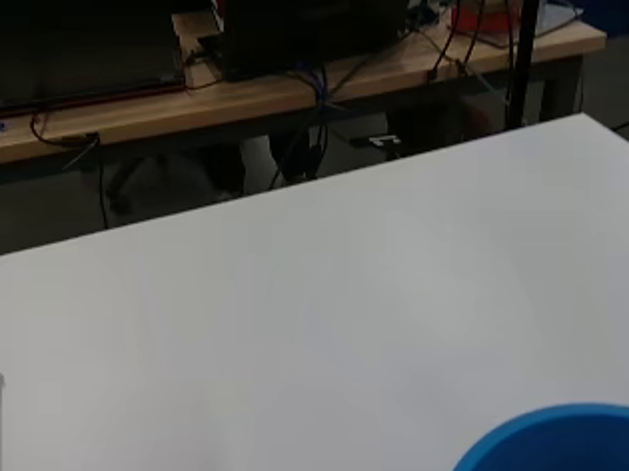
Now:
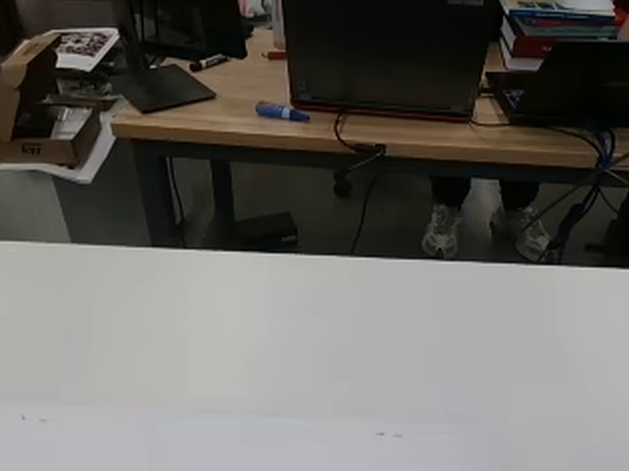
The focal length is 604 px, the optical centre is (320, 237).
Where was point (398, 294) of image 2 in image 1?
[73, 273]
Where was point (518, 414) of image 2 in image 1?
[210, 355]
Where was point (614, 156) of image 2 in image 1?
[328, 88]
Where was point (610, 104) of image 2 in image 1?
[310, 39]
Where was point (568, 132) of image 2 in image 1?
[283, 77]
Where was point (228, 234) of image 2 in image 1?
out of view
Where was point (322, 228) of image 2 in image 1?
hidden
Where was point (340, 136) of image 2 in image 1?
[42, 136]
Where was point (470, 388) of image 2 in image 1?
[156, 346]
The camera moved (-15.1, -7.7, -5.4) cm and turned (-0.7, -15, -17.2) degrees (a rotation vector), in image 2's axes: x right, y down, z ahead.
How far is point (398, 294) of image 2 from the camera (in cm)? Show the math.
Match in image 1: (73, 273)
Lens distortion: small
Without the rotation = (73, 273) rotated by (0.7, 15, 17.2) degrees = (243, 217)
Disparity in x = 243 - 398 = -155 px
Pixels from centre = 243 - 320 = -77 px
Depth = (focal length * move right - pixels from centre * move ahead) / disparity = (604 * (-15.1) - (-77) * (-5.4)) / (-155) = (-9120.4 - 415.8) / (-155) = -9536.2 / (-155) = 61.5 cm
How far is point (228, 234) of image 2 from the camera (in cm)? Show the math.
Match in image 1: out of view, so can't triangulate
Depth: about 203.2 cm
